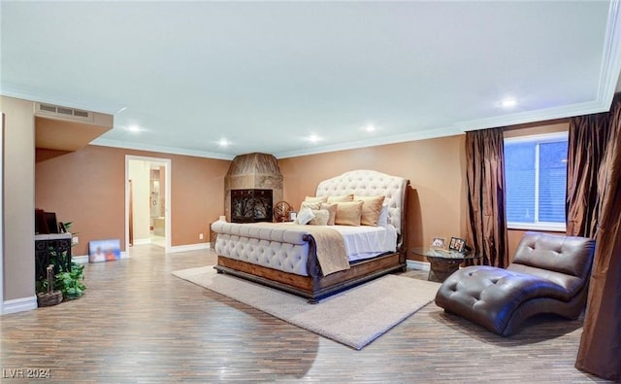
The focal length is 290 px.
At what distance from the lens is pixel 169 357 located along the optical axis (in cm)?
226

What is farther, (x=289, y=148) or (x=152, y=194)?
(x=152, y=194)

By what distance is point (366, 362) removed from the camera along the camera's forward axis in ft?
7.20

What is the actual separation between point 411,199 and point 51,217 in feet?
18.4

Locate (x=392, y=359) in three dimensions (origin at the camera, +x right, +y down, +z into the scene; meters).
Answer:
(0.63, 1.28, 2.24)

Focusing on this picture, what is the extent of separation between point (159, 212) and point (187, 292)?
7.47 metres

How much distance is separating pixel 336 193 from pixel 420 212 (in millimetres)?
1648

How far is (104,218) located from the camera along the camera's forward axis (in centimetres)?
588

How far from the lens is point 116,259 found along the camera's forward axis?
5.87 meters

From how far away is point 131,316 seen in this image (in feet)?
10.0

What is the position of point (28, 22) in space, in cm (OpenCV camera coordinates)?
(-189, -113, 196)

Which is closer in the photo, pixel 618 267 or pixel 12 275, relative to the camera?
pixel 618 267

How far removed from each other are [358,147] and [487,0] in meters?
4.26

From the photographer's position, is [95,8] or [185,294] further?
[185,294]

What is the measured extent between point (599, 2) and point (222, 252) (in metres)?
4.80

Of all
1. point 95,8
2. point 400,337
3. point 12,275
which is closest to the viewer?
point 95,8

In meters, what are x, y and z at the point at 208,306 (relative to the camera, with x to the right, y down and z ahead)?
(-1.17, 1.31, 3.33)

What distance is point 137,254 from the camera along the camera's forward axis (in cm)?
656

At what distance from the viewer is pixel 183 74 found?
2758 millimetres

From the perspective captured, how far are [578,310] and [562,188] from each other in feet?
5.89

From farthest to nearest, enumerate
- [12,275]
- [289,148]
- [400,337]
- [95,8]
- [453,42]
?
[289,148] → [12,275] → [400,337] → [453,42] → [95,8]

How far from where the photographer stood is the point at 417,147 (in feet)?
17.1

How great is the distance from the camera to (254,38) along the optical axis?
2.12 meters
